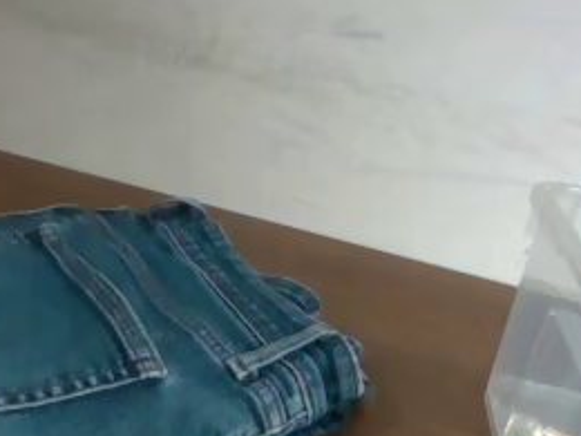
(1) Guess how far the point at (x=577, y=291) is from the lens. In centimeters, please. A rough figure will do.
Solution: Close to 35 centimeters.
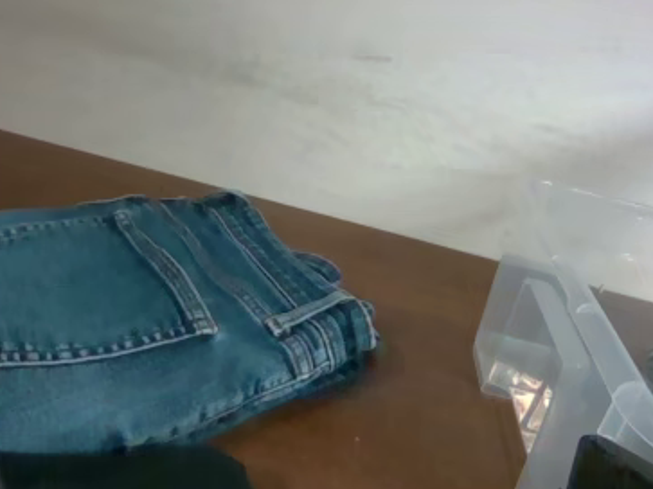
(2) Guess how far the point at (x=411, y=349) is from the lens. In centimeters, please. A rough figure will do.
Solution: Close to 45 centimeters.
